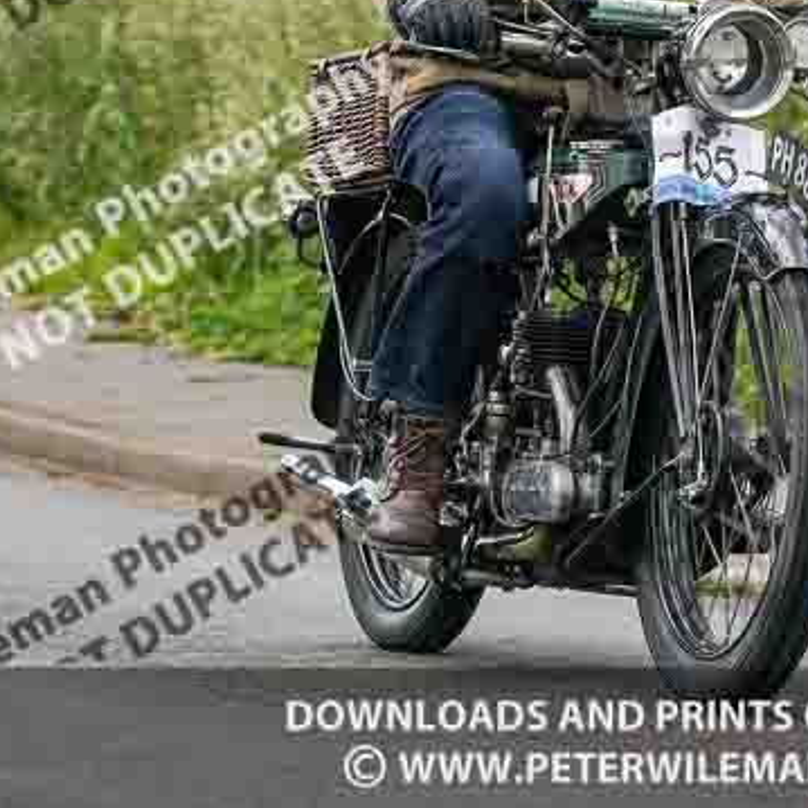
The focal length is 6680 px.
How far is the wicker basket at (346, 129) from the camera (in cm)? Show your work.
Endpoints: (343, 53), (347, 193)
Physical size ≈ 33.4 cm
Apparent size = √((347 − 343)² + (193 − 53)²) = 140 px
Distance from the camera = focal length × physical size / apparent size = 6680 × 33.4 / 140 = 1593.7 cm
